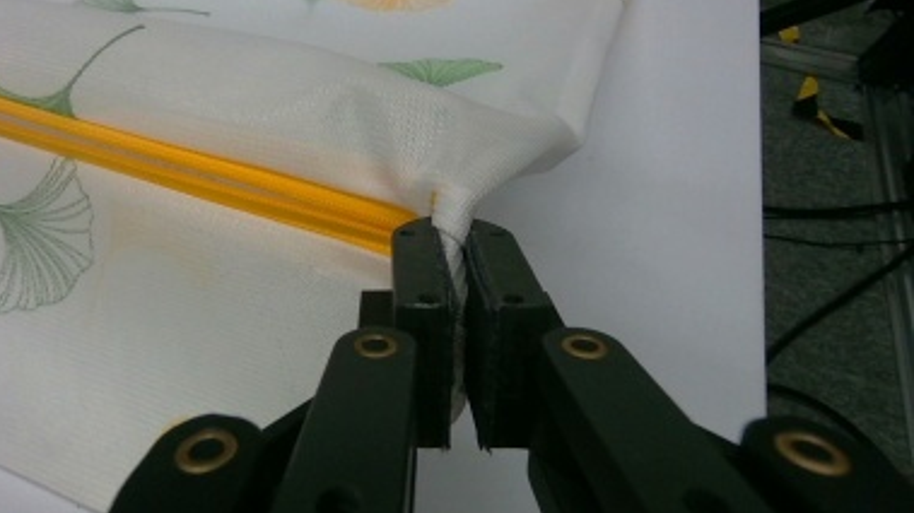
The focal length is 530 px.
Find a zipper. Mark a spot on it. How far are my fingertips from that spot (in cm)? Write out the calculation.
Where the fingertips would meet: at (442, 261), depth: about 11.2 cm
Zipper: at (358, 220), depth: about 14.5 cm
Forward = object depth - fingertip depth = 14.5 - 11.2 = 3.3 cm
Right of the fingertips: about -2.1 cm
Down from the fingertips: about -0.9 cm
Straight-line distance = sqrt(forward^2 + right^2 + down^2) = sqrt(3.3^2 + (-2.1)^2 + (-0.9)^2) = 4.0 cm
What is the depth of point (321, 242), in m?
0.154
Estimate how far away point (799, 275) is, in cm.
89.0
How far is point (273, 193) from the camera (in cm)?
15.7
